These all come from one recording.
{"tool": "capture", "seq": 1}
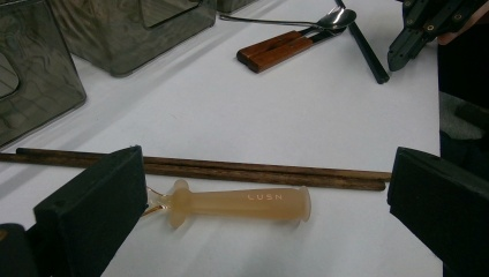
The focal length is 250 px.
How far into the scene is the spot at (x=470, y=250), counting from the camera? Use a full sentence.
The image puts the spot at (x=470, y=250) at a depth of 62 mm.
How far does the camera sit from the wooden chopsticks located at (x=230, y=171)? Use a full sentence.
The wooden chopsticks located at (x=230, y=171) are at a depth of 169 mm.
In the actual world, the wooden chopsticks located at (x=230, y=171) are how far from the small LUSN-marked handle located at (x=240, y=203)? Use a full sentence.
The small LUSN-marked handle located at (x=240, y=203) lies at a distance from the wooden chopsticks located at (x=230, y=171) of about 32 mm.
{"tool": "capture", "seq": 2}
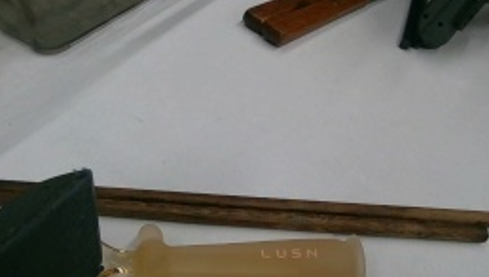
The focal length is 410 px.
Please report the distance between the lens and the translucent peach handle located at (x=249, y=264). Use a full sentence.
The camera sees the translucent peach handle located at (x=249, y=264) at a depth of 139 mm.
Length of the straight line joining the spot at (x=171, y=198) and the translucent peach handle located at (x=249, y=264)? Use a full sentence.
The segment joining the spot at (x=171, y=198) and the translucent peach handle located at (x=249, y=264) has a length of 46 mm.
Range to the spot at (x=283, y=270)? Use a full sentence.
In camera coordinates, the spot at (x=283, y=270) has a depth of 138 mm.
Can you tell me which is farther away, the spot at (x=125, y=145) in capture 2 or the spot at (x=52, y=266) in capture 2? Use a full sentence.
From the camera's viewpoint, the farther of the spot at (x=125, y=145) in capture 2 and the spot at (x=52, y=266) in capture 2 is the spot at (x=125, y=145) in capture 2.
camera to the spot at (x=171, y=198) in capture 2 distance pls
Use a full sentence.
The depth of the spot at (x=171, y=198) in capture 2 is 167 mm.
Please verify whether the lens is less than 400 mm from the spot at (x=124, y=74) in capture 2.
yes
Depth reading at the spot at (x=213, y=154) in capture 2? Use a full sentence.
The z-distance from the camera to the spot at (x=213, y=154) in capture 2 is 188 mm.
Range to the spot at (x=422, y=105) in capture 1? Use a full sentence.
The spot at (x=422, y=105) in capture 1 has a depth from the camera of 256 mm.
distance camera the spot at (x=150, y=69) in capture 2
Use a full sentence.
The spot at (x=150, y=69) in capture 2 is at a depth of 222 mm.
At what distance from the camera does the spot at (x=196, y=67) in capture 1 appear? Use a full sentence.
The depth of the spot at (x=196, y=67) in capture 1 is 242 mm.
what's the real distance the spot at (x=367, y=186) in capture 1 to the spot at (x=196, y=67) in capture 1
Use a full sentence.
Going straight from the spot at (x=367, y=186) in capture 1 to the spot at (x=196, y=67) in capture 1 covers 180 mm.
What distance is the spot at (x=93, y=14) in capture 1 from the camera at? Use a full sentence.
In camera coordinates, the spot at (x=93, y=14) in capture 1 has a depth of 178 mm.
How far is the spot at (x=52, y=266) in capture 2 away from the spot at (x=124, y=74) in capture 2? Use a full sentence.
The spot at (x=124, y=74) in capture 2 lies at a distance from the spot at (x=52, y=266) in capture 2 of about 159 mm.
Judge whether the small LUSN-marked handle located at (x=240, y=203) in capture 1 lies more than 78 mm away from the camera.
yes
